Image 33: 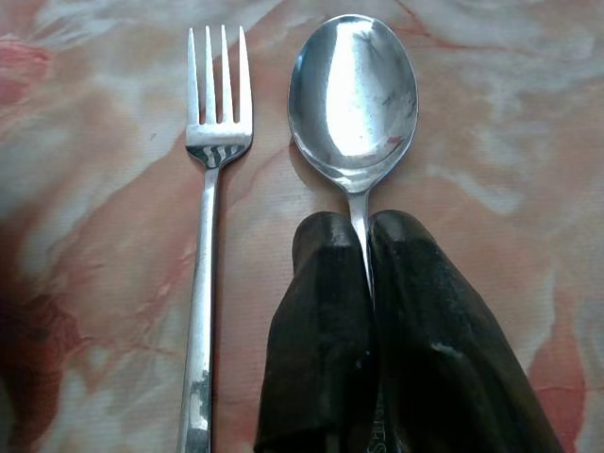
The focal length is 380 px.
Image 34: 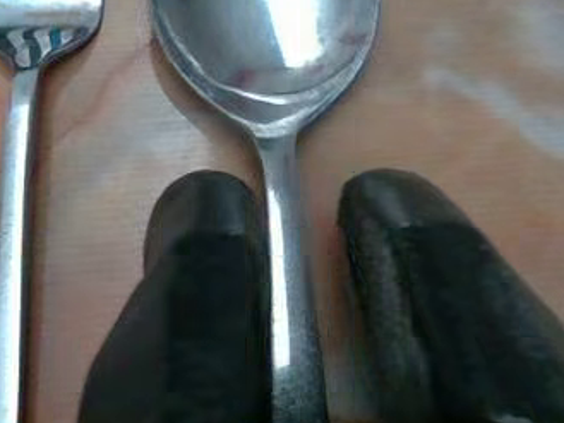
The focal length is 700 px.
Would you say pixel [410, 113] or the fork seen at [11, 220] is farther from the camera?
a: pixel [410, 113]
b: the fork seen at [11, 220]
a
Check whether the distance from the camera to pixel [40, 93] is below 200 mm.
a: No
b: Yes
b
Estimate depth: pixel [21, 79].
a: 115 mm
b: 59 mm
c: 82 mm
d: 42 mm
a
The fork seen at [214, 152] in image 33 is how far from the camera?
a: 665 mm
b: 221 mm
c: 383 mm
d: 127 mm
d
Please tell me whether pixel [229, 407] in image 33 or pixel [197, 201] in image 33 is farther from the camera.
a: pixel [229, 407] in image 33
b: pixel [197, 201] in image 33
b
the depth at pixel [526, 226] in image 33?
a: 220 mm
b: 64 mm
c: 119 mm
c
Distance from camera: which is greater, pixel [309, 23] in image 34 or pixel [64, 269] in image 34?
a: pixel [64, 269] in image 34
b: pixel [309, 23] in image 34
b
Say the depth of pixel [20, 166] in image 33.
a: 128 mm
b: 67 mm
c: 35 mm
a
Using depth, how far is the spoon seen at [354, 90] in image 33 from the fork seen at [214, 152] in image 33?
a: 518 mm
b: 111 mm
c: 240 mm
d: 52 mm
d
